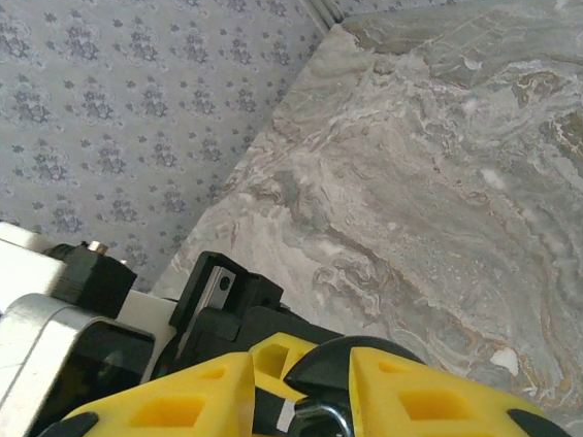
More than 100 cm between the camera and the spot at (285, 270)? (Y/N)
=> N
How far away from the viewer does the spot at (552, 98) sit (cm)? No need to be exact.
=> 41
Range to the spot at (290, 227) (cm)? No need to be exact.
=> 55
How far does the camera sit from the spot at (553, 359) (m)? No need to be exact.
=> 0.30
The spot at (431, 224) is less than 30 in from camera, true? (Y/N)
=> Y
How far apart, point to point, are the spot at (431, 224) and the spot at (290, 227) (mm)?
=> 200
